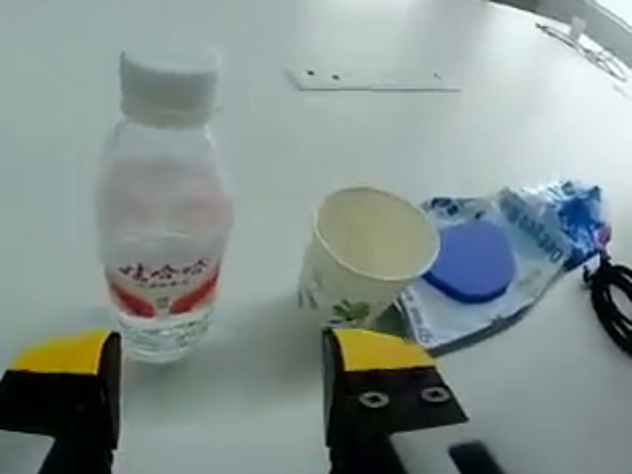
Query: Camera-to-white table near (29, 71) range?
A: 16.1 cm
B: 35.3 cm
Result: B
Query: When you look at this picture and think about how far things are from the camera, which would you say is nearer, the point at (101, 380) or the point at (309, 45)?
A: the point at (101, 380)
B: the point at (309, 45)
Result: A
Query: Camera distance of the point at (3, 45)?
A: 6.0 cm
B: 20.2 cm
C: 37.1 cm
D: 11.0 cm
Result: C
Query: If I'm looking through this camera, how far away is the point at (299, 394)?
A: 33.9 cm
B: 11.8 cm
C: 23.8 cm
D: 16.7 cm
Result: C
